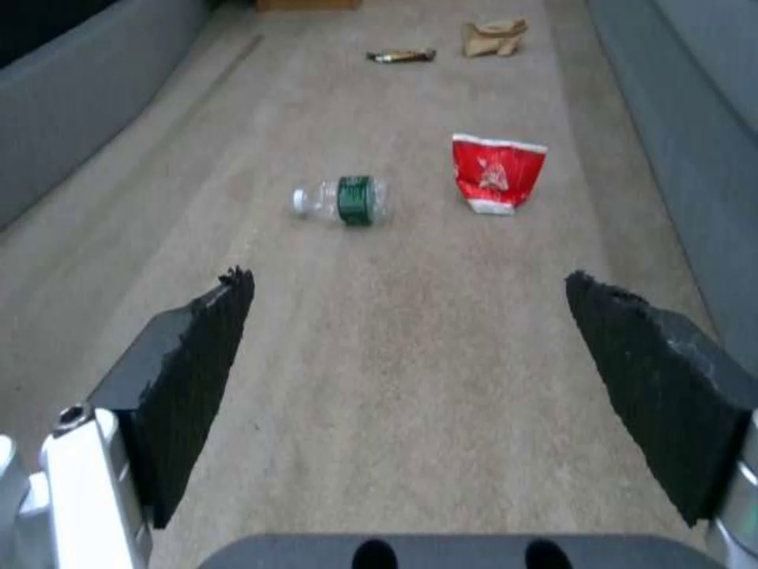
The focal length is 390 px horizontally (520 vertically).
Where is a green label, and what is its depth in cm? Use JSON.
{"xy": [345, 200], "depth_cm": 66.1}
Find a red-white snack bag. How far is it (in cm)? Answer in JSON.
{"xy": [497, 173], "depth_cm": 67.0}
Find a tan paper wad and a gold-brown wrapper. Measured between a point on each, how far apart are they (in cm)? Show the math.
Tan paper wad: at (493, 36), depth ≈ 108.8 cm
Gold-brown wrapper: at (402, 55), depth ≈ 111.5 cm
Offset in the image plane ≈ 25.7 cm
Depth offset = 111.5 - 108.8 = 2.7 cm
Total distance = sqrt(offset in the image plane^2 + depth offset^2) = sqrt(25.7^2 + 2.7^2) = 25.8 cm
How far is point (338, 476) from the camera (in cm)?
43.9
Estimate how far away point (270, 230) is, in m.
0.709
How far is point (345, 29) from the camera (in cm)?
131.5
